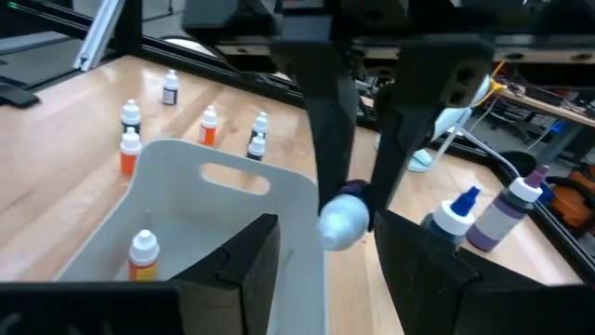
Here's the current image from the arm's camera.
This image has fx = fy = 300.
As the wrist camera sees it, which direction, right or left, brings the gripper toward contact with the orange bottle at column 131, row 147? Return JSON.
=> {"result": "left"}
Sweeping a ruler's edge top-to-bottom across the picture, which object does it meet first, the white cap at column 143, row 247 or the orange bottle at column 131, row 147? Return JSON.
=> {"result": "the orange bottle"}
Which of the gripper's sides, left or right, faces away from the orange bottle at column 131, row 147 from the wrist camera's view? Return JSON.
=> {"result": "right"}
